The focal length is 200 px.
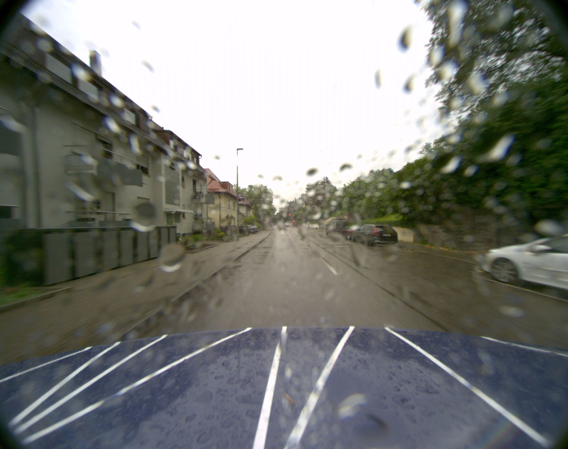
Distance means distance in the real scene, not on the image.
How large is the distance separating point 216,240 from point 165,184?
5.66 meters

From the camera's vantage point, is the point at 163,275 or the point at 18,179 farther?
the point at 18,179

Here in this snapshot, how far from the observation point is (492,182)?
964 centimetres

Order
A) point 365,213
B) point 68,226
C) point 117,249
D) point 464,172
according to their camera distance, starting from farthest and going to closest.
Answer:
point 365,213
point 464,172
point 68,226
point 117,249

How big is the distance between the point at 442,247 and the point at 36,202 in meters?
19.1

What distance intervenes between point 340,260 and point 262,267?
443 centimetres

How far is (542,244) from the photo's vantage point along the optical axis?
10520 mm

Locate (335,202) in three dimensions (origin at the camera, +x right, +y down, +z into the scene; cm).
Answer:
(1277, -618, 5090)

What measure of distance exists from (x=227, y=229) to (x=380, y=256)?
1350cm

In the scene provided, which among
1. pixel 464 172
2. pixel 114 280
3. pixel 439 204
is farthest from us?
pixel 439 204

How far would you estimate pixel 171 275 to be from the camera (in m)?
6.58

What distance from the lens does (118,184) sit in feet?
33.9

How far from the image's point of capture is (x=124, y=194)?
11619 millimetres

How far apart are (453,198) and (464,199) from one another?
1.57ft

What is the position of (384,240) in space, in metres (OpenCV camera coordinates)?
(6.34, 0.89, 12.79)

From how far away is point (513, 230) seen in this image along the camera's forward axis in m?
10.2

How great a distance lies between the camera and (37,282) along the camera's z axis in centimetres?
449

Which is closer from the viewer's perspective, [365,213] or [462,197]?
[462,197]

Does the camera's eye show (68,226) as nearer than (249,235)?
Yes

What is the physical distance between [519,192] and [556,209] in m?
1.30

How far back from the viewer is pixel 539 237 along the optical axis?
409 inches

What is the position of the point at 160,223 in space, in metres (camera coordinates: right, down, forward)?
(-8.80, -0.25, 14.12)

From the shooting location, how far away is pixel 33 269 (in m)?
4.43
